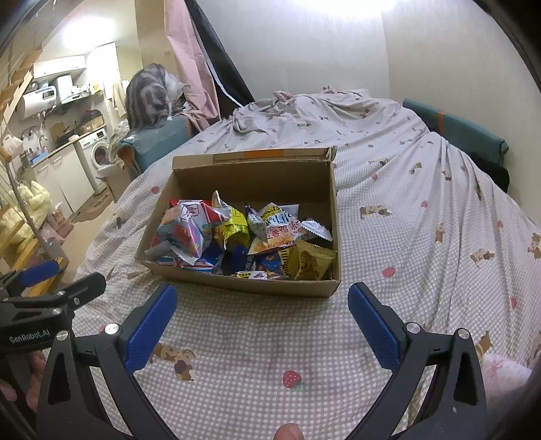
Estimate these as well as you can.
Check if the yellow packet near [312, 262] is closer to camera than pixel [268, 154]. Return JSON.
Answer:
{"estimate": true}
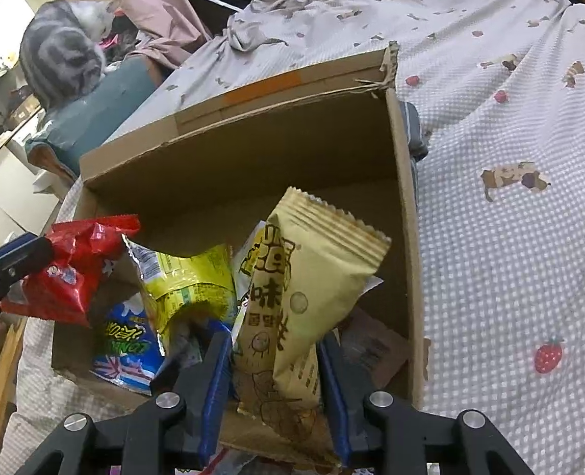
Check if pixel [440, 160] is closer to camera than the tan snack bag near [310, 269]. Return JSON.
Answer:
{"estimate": false}
